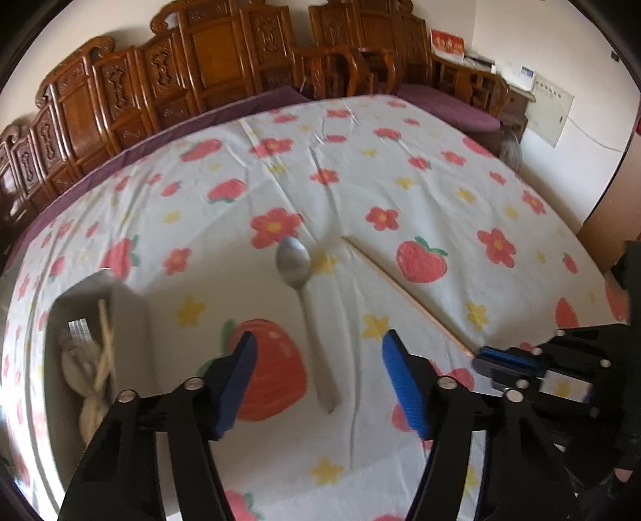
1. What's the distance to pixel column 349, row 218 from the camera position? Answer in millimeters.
~245 mm.
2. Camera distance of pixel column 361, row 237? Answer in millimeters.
~231 mm.
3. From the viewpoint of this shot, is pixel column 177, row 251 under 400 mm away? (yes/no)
Yes.
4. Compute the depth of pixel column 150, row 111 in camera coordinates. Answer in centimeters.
~70.1 cm.
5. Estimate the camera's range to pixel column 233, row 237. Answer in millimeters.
~237 mm.
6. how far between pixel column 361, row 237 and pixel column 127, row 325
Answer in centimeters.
~22.1 cm.
